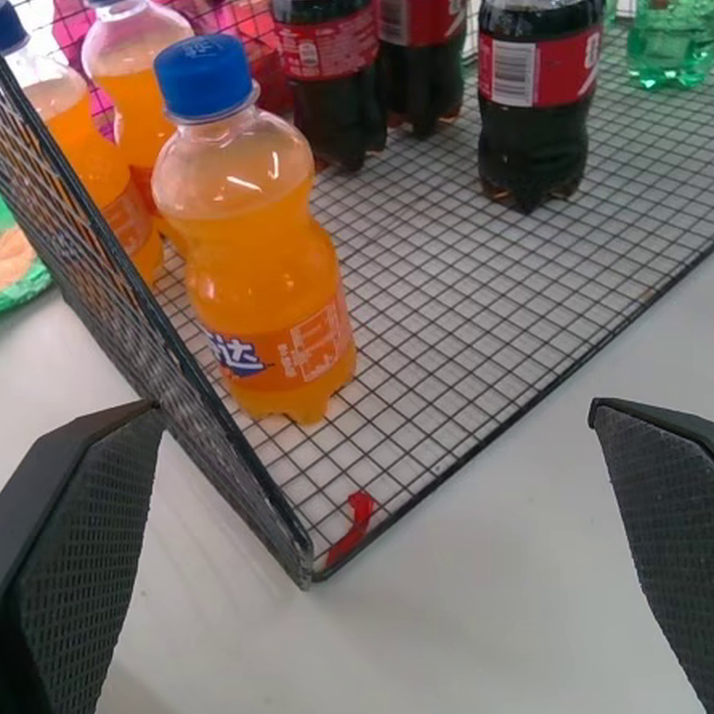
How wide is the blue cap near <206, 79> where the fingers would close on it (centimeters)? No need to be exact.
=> About 3 cm across.
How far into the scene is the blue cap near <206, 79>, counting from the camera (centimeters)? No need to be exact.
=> The blue cap near <206, 79> sits about 19 cm away.
